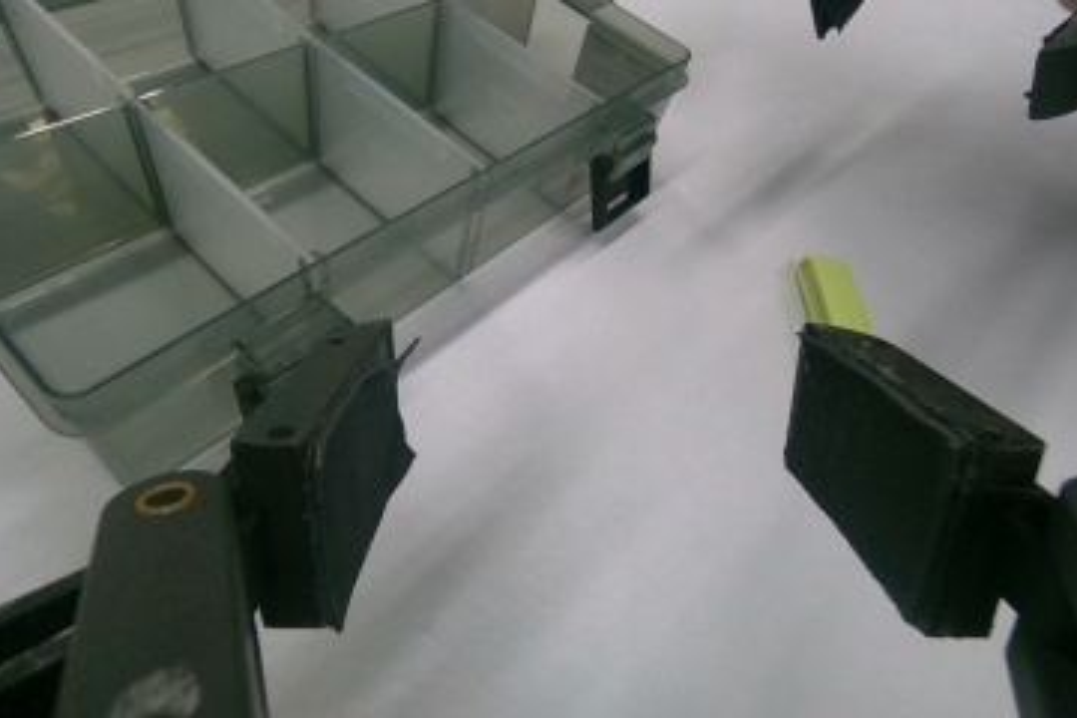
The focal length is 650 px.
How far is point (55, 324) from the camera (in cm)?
15.3
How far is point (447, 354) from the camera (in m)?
0.17
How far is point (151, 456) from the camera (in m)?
0.13
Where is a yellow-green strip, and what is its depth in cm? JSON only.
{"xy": [830, 297], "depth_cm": 20.0}
